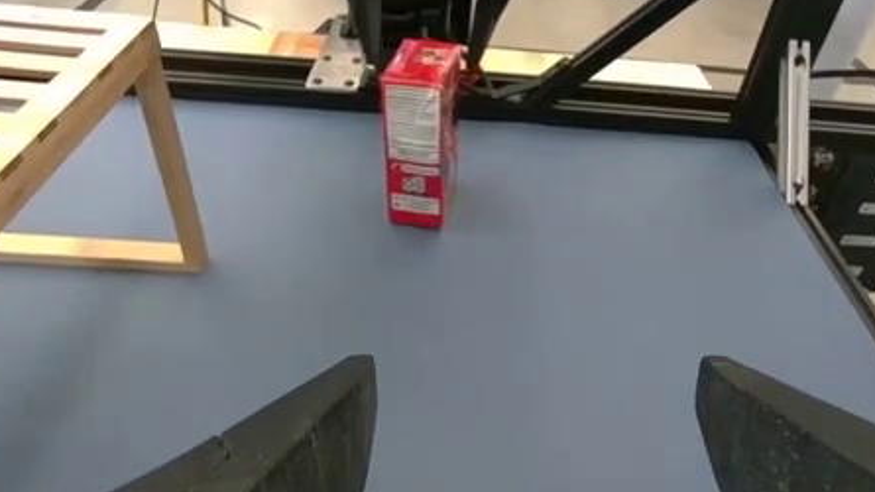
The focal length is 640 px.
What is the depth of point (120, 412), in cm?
34.8
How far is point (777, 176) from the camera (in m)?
0.59
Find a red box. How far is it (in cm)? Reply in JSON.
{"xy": [421, 77], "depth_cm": 40.9}
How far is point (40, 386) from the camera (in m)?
0.36
